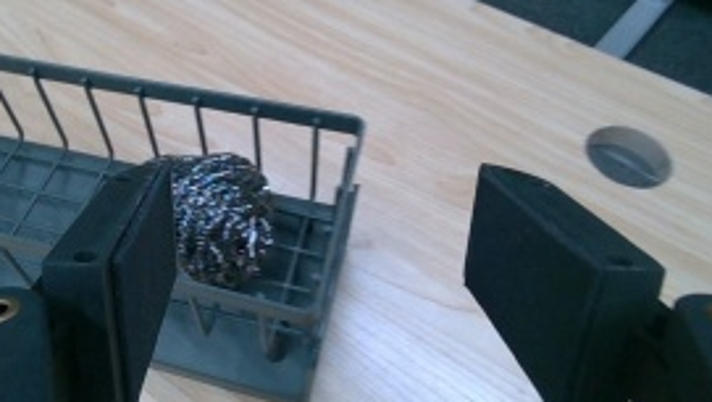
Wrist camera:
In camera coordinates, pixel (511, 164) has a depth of 364 mm.
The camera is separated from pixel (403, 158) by 360 mm.
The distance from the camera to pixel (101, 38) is 405 mm.
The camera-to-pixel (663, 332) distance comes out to 77 mm.
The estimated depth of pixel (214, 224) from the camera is 211 mm.
